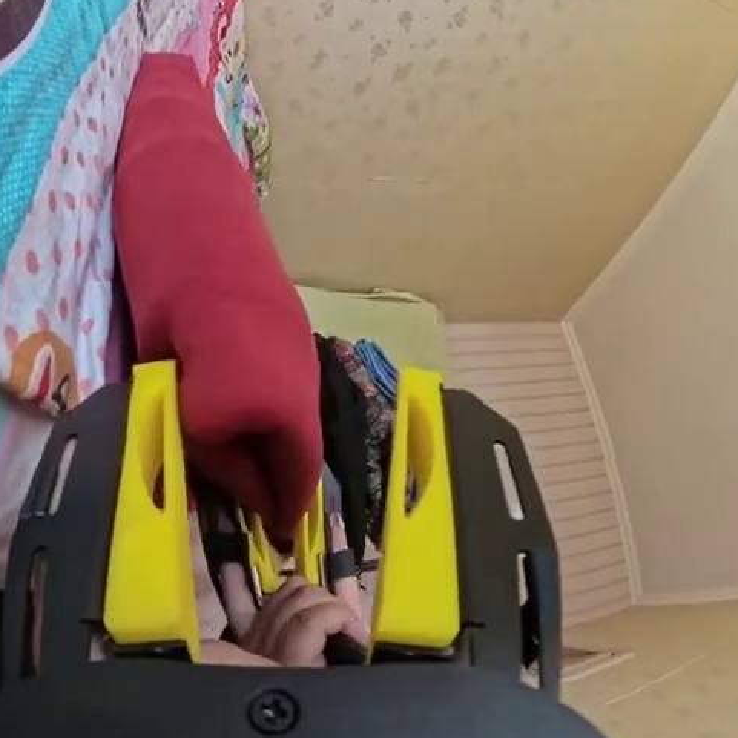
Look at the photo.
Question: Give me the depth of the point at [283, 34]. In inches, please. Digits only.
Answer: 56.1

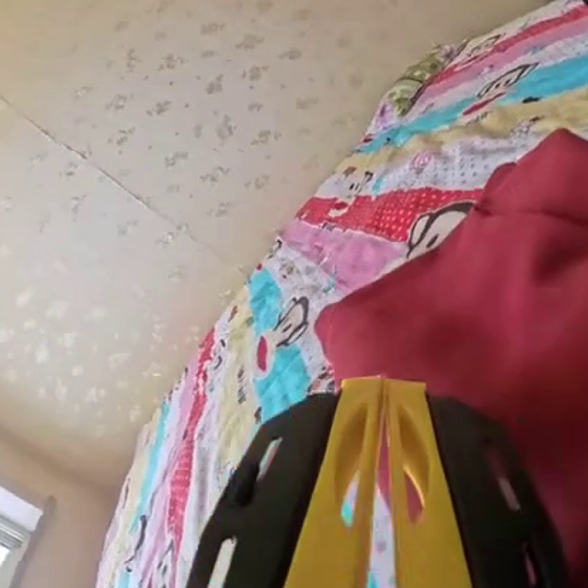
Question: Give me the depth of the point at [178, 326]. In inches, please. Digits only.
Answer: 75.5

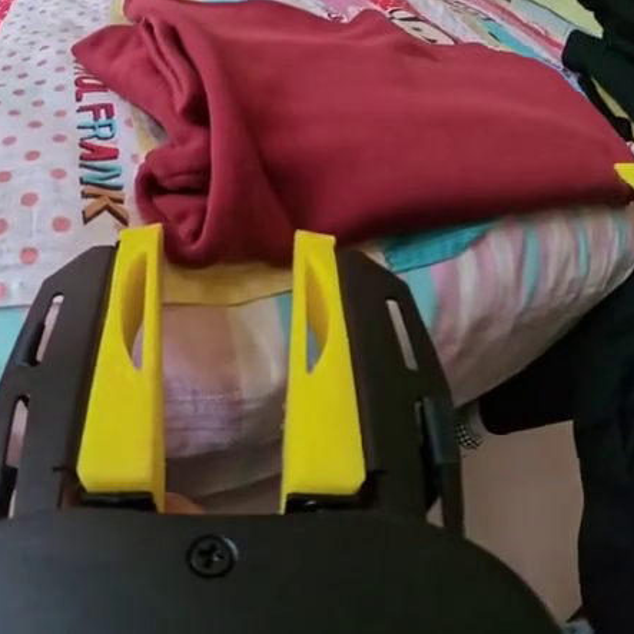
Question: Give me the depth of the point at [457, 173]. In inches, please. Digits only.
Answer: 10.2

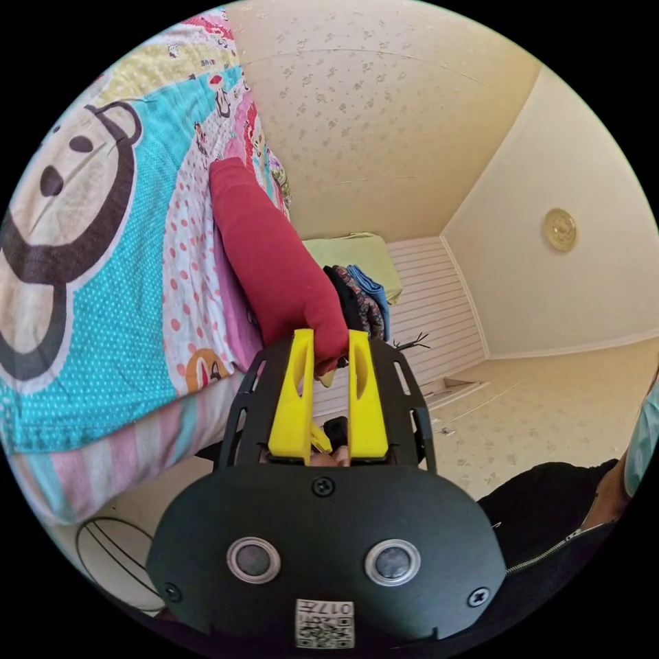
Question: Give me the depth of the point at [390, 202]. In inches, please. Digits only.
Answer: 81.0

